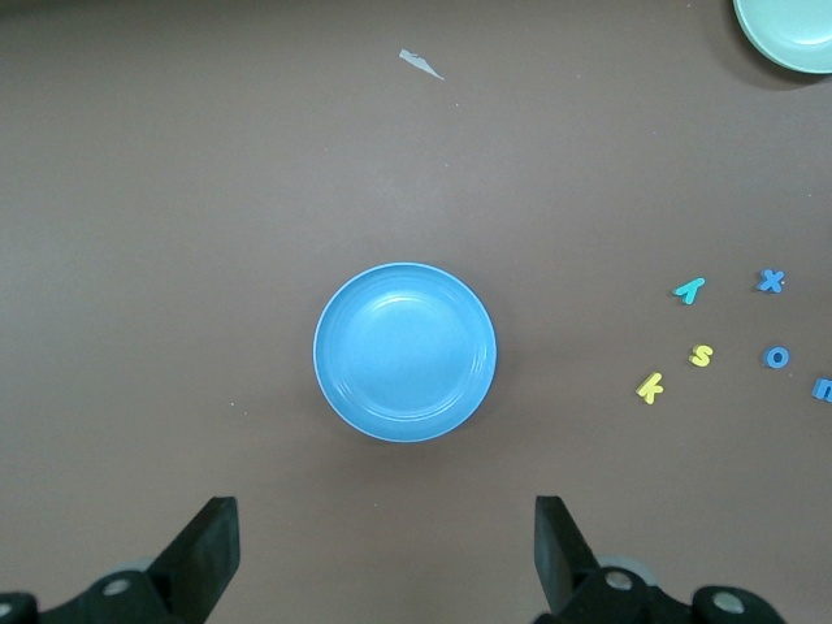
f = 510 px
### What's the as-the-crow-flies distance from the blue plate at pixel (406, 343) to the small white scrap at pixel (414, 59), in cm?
Around 30.7 cm.

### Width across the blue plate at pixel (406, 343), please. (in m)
The blue plate at pixel (406, 343): about 0.197 m.

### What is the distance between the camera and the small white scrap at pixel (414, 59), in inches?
21.2 in or so.

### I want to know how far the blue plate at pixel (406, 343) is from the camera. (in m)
Somewhere near 0.561 m.

